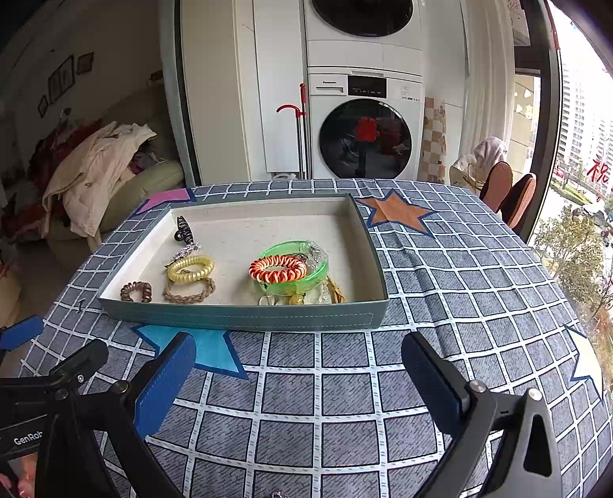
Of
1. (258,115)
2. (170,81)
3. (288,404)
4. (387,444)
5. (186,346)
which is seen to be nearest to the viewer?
(186,346)

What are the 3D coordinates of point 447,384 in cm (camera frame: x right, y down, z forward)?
(4.8, 4.4, 6.3)

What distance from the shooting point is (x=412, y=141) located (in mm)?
1146

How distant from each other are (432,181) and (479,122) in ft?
1.634

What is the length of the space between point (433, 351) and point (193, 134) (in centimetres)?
121.1

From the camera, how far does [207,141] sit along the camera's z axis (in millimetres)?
988

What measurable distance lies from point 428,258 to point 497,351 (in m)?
0.146

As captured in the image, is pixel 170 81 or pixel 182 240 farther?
pixel 170 81

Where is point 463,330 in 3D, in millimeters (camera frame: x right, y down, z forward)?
(151, 74, 189)

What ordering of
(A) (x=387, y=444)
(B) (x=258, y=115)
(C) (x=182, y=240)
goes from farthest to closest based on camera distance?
(B) (x=258, y=115) → (C) (x=182, y=240) → (A) (x=387, y=444)

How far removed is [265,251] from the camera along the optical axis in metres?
0.268

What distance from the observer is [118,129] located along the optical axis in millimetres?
938

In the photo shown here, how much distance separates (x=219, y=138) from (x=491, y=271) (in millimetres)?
1099

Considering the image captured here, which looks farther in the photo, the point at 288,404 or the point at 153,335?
the point at 153,335

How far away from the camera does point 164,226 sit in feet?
1.113

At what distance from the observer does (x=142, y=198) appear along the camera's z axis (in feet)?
2.651

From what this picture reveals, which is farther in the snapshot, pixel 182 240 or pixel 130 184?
pixel 130 184

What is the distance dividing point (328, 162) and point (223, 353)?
1.241 metres

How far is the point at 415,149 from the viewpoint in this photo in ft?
3.850

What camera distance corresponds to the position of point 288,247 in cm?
27.6

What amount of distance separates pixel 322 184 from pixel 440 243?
258mm

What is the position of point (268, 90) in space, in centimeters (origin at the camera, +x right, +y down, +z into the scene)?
(-19.4, -85.3, 110.1)

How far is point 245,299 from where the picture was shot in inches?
9.15
